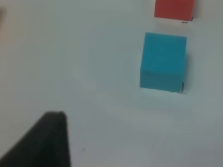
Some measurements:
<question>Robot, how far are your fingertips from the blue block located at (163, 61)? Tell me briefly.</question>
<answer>From the end effector fingertips to the blue block located at (163, 61) it is 250 mm.</answer>
